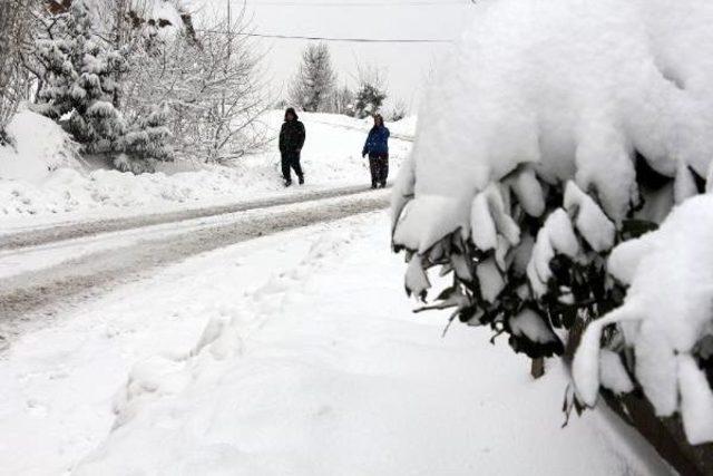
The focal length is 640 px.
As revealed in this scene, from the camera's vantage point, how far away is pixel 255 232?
772 centimetres

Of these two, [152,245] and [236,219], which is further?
[236,219]

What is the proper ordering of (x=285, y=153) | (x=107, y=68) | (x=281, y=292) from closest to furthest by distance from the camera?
(x=281, y=292) → (x=107, y=68) → (x=285, y=153)

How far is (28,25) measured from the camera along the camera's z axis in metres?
10.6

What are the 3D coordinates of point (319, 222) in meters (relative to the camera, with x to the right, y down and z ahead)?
(-0.50, -0.21, 8.56)

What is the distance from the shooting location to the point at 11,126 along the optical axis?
37.1ft

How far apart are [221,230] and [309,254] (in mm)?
2147

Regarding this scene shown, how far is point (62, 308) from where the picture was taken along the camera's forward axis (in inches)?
187

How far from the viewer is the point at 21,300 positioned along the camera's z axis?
192 inches

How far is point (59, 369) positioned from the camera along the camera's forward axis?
380 centimetres

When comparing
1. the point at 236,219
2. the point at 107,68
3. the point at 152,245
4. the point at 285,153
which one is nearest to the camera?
the point at 152,245

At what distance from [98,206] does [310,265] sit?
567 centimetres

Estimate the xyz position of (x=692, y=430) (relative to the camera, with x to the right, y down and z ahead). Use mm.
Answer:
(515, 295, 978)

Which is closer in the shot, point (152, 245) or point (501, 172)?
point (501, 172)

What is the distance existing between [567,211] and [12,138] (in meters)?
11.6

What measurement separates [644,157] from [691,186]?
12 cm

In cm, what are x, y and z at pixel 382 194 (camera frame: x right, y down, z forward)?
(50, -83, 1216)

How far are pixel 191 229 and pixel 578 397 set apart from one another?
7.06 m

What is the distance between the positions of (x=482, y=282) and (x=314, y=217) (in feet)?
24.5

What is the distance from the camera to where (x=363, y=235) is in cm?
693

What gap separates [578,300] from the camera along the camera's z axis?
1.45 metres

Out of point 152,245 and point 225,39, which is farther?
point 225,39

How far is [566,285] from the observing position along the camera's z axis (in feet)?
4.74
